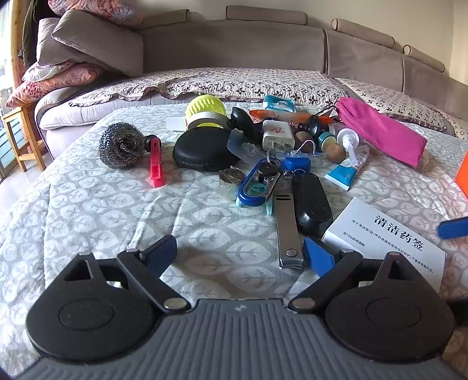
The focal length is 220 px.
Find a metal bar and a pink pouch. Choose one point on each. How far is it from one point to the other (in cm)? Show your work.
Metal bar: pixel (288, 230), depth ≈ 14.4 cm
Pink pouch: pixel (380, 131), depth ≈ 24.2 cm
Difference across the image ≈ 18.7 cm
Depth difference = 24.2 − 14.4 = 9.8 cm
Straight-line distance = √(difference across the image² + depth difference²) = √(18.7² + 9.8²) = 21.1 cm
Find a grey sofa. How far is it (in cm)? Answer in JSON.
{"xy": [234, 49], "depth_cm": 116.9}
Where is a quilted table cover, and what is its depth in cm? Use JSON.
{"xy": [116, 204], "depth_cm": 16.4}
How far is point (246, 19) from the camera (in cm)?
107.8
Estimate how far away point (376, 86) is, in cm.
109.4
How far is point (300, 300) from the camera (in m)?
0.062
